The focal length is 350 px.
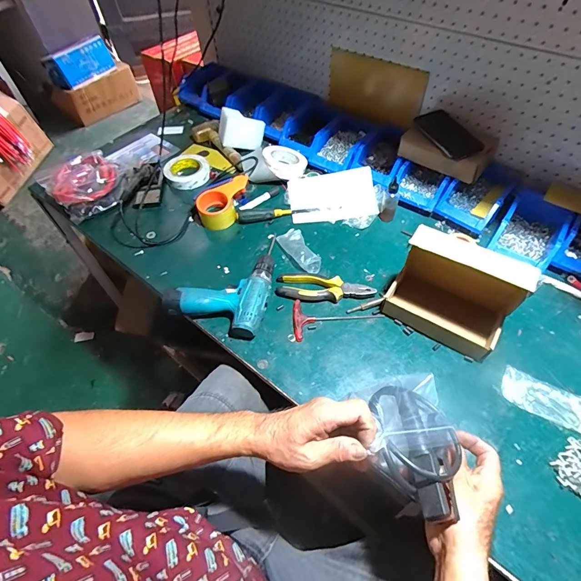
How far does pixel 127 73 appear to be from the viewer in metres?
2.02

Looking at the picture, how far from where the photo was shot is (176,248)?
807mm

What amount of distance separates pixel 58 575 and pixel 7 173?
1969mm

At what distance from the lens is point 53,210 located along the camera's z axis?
921 millimetres

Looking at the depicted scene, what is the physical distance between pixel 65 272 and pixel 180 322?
3.036 feet

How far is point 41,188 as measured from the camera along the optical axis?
2.877 ft

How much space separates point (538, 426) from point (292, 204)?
664 millimetres

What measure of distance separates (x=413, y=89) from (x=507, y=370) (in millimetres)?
860

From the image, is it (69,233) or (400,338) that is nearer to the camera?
(400,338)

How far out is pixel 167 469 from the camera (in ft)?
1.27

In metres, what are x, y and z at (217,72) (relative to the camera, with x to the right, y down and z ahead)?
(-0.242, -0.724, 1.165)

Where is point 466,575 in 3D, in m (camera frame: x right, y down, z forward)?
(0.171, 0.277, 0.341)

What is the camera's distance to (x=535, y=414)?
575 mm

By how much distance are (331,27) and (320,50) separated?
6.7 cm

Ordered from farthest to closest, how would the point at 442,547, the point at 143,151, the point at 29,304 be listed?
the point at 29,304
the point at 143,151
the point at 442,547

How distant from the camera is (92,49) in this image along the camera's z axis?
6.257 ft

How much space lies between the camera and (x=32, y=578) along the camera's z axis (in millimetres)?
199

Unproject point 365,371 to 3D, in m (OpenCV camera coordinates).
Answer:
(0.134, 0.146, 0.629)

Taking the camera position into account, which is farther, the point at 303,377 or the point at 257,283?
the point at 257,283

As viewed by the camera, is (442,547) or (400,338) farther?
(400,338)

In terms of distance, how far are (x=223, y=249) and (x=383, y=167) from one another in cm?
48.5

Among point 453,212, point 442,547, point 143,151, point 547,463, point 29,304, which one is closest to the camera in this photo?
point 442,547

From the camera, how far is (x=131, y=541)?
11.72 inches
